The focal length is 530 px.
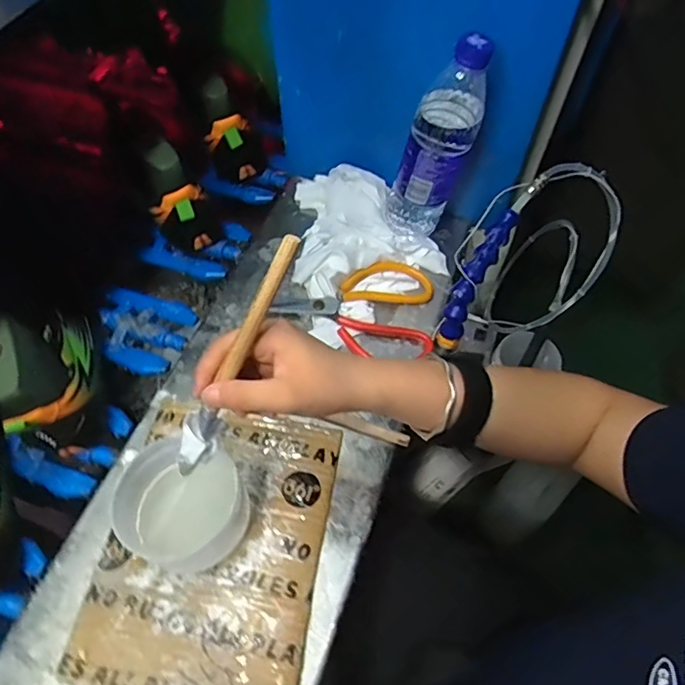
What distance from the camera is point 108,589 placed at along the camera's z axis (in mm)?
429

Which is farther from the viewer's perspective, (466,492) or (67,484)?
(466,492)

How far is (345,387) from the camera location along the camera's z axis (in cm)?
34.8

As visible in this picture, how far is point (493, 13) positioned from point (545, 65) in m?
0.068

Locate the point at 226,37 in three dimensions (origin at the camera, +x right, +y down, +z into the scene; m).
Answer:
(-0.138, -0.366, 0.638)

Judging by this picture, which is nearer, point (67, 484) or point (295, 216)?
point (67, 484)

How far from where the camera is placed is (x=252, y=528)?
1.493 feet

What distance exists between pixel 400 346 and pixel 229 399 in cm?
27.4

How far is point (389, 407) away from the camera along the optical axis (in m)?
0.359

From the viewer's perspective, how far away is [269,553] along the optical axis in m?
0.443

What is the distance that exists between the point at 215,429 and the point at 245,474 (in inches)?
4.52

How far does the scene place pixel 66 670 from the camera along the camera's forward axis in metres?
0.401

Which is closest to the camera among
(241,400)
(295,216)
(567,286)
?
(241,400)

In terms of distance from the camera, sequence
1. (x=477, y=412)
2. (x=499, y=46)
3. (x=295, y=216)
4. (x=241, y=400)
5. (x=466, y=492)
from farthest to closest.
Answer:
(x=466, y=492), (x=295, y=216), (x=499, y=46), (x=477, y=412), (x=241, y=400)

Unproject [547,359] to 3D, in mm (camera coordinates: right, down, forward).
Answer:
(253, 20, 656)

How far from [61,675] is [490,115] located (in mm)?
629

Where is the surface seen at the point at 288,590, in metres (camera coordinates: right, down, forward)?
(-0.044, 0.199, 0.429)

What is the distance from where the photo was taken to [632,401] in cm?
39.1

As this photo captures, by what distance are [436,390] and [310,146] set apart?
0.403m

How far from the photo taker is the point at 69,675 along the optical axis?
1.313ft

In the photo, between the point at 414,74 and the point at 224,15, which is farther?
the point at 224,15

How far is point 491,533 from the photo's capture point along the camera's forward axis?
114.4 cm

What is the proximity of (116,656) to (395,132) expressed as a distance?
567 mm
